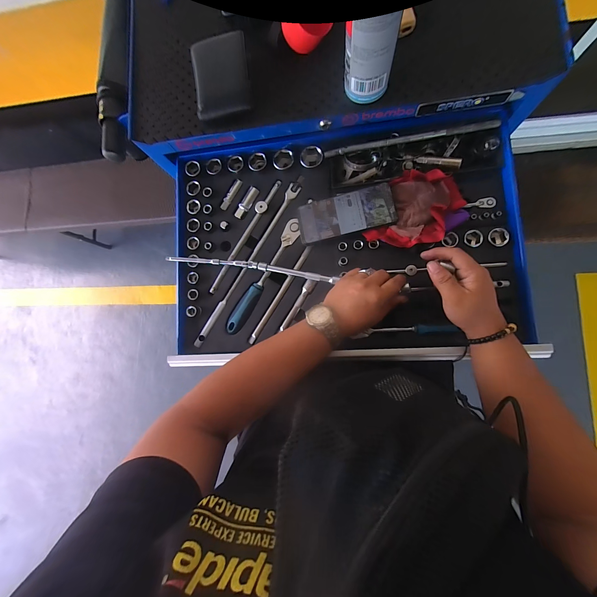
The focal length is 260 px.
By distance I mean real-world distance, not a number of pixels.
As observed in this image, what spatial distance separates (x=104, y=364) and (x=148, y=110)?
1.532 metres

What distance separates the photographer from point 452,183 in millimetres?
430

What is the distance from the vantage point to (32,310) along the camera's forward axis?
5.149 ft

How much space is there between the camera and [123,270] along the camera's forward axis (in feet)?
5.067

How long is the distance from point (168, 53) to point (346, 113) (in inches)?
12.95

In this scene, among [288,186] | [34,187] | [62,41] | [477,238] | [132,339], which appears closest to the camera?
[477,238]

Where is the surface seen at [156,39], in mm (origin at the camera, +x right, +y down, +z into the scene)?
(-248, -452, 451)

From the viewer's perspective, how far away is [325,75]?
40.0 centimetres

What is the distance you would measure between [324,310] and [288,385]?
0.121 metres

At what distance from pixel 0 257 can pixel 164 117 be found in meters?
1.968

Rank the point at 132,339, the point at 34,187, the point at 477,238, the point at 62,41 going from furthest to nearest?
the point at 132,339 > the point at 34,187 > the point at 62,41 > the point at 477,238

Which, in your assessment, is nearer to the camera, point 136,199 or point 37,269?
point 136,199

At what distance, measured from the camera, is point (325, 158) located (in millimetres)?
467

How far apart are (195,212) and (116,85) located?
0.944 ft

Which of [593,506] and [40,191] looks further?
[40,191]

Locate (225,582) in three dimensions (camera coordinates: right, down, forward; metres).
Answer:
(-0.043, 0.169, 0.154)

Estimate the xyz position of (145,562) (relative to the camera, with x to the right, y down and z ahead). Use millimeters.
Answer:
(-99, 170, 167)

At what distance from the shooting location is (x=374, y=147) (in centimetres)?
44.8

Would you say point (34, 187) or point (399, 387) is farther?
point (34, 187)

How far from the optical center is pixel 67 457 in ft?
5.078

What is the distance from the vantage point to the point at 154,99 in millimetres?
442

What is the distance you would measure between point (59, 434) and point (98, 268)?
3.284ft

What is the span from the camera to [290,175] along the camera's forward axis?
19.12 inches
